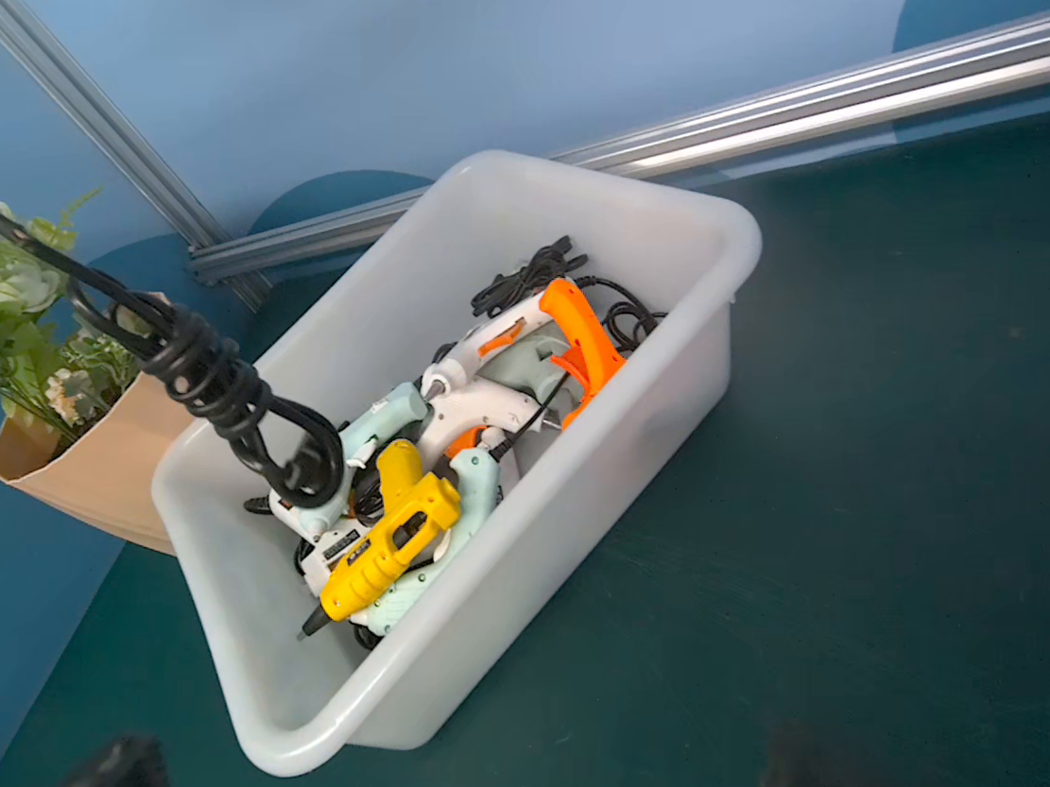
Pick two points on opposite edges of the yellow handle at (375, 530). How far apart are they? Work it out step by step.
True size ≈ 9.3 cm
Opposite edges: (329, 577), (432, 474)
Apparent size = √((432 - 329)² + (577 - 474)²) = 146 px
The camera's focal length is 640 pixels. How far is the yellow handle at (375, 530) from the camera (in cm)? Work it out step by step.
Depth = focal length · true size / apparent size = 640 · 9.3 / 146 = 40.8 cm
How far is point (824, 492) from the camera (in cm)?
38.7
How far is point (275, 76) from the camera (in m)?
0.646
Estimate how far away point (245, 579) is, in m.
0.441
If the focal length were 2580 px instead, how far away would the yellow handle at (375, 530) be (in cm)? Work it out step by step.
Depth = focal length · true size / apparent size = 2580 · 9.3 / 146 = 164.3 cm
